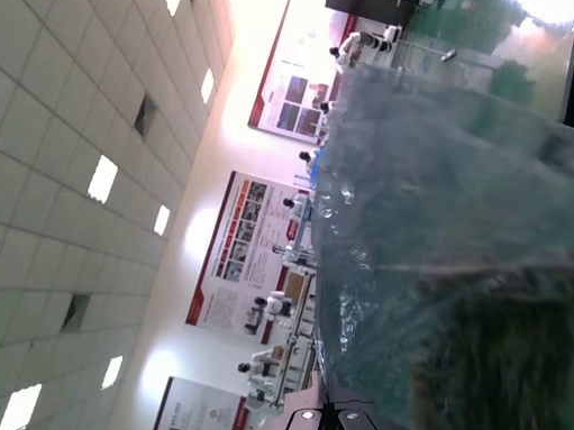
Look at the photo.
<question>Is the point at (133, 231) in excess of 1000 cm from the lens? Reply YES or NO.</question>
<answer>NO</answer>
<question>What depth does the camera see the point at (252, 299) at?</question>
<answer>783.6 cm</answer>
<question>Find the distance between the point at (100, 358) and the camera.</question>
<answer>686.8 cm</answer>
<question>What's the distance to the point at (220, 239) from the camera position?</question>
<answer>806.8 cm</answer>
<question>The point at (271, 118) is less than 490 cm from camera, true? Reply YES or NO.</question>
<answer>NO</answer>
